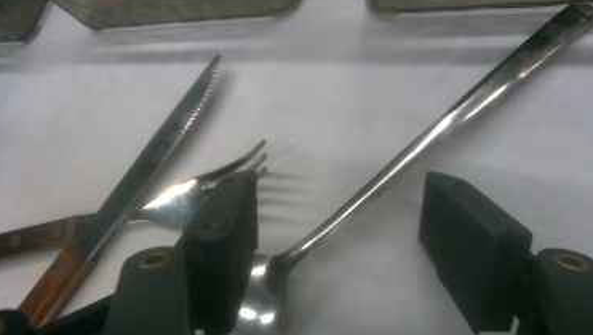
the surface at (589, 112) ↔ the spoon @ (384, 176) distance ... 7 cm
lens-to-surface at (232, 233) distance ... 7 cm
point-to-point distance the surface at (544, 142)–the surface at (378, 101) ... 6 cm
